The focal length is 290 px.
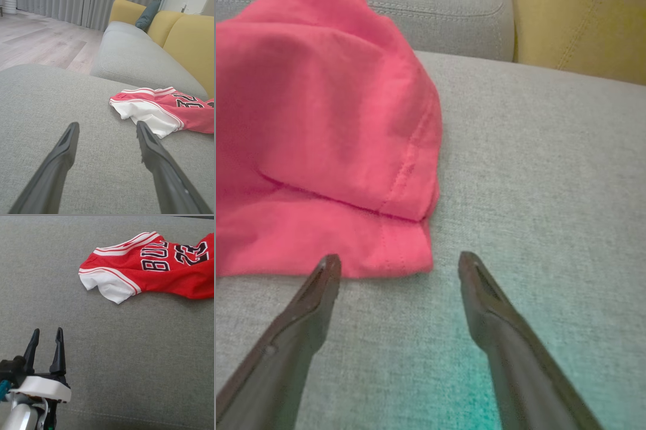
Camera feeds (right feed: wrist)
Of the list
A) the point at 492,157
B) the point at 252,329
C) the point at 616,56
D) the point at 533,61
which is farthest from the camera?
the point at 533,61

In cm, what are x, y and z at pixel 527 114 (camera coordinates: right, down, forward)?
(6.1, -6.4, 20.3)

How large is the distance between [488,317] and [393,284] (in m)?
0.047

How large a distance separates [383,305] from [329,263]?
0.032m

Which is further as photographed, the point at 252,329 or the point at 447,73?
the point at 447,73

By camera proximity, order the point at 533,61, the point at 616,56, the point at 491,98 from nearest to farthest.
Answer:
1. the point at 491,98
2. the point at 616,56
3. the point at 533,61

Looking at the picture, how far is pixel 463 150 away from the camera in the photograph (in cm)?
17.0

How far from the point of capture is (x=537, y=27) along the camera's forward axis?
16.56 inches

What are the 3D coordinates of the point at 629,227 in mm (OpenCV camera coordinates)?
(99, 7, 159)

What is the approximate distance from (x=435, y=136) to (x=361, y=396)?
0.122 m

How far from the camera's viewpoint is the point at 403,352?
0.105 m

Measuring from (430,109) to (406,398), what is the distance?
13.4 cm

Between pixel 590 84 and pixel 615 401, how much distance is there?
0.706 ft

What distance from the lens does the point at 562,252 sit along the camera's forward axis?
0.467 feet

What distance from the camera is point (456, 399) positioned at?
3.95 inches

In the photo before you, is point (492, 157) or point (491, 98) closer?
point (492, 157)

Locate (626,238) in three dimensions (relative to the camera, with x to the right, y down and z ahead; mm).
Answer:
(96, 12, 155)

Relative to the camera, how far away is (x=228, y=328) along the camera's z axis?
96 mm

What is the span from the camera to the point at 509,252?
0.137 meters

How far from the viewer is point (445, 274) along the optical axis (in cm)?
12.5

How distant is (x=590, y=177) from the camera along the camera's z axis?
0.575 feet

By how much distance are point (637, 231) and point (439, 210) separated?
0.331 ft
